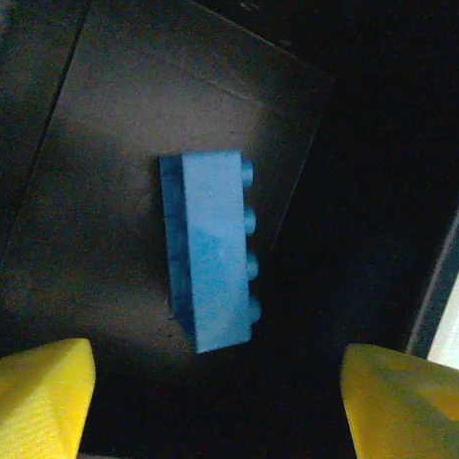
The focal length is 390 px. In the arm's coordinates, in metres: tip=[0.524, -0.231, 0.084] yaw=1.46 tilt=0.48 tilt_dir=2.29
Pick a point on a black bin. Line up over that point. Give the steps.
Black bin: pixel (93, 132)
Going straight down, the gripper lands at: (163, 287)
Offset right in the image ~ -0.025 m
Offset up in the image ~ 0.061 m
Image right, in the arm's axes = (cos(yaw), sin(yaw)) = (cos(1.46), sin(1.46)) = (0.111, 0.994)
Image up, in the arm's axes = (-sin(yaw), cos(yaw)) = (-0.994, 0.111)
Move = offset right * image right + offset up * image up = -0.025 * (0.111, 0.994) + 0.061 * (-0.994, 0.111) = (-0.063, -0.018) m
Goal = tip + move = (0.524, -0.231) + (-0.063, -0.018) = (0.461, -0.249) m
Length of the move = sqrt((-0.063)**2 + (-0.018)**2) = 0.066 m
Lined up before moving (within 0.02 m)? 0.066 >= 0.02, so no
